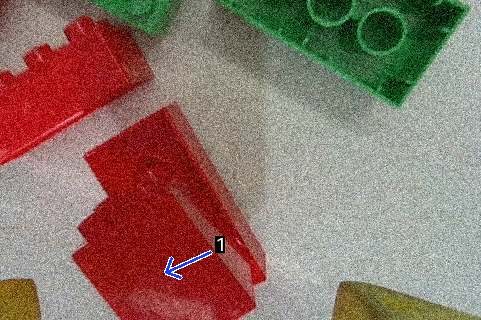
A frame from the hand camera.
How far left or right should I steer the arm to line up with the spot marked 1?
left 0.2 inches
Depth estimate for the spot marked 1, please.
4.4 inches
